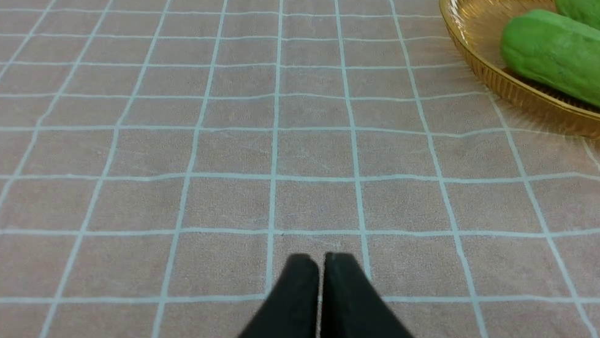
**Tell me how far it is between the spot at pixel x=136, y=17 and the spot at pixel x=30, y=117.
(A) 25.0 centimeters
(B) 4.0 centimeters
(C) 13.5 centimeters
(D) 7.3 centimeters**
C

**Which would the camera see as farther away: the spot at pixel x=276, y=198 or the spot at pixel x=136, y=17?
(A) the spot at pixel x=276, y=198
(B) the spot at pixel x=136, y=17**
B

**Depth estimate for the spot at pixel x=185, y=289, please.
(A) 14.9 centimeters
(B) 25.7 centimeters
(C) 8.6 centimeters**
B

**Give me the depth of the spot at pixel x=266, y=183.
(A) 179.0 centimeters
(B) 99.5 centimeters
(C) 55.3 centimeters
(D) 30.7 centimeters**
D

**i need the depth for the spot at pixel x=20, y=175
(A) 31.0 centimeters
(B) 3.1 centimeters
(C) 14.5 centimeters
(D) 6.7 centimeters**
A

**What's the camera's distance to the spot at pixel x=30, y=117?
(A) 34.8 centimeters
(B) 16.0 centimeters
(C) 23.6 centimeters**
A

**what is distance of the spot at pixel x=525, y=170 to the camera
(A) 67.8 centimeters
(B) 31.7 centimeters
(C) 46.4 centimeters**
B

